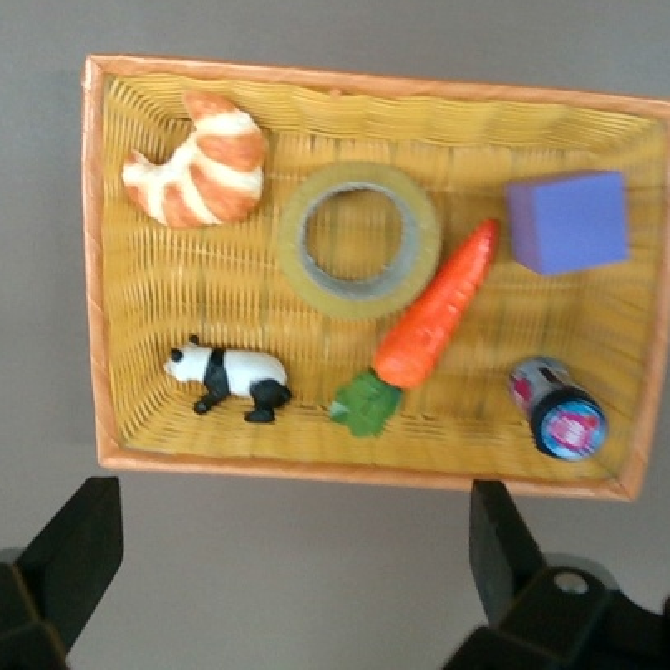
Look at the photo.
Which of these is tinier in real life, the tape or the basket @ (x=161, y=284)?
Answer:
The tape.
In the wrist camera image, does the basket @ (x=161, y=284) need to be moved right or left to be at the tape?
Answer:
Right.
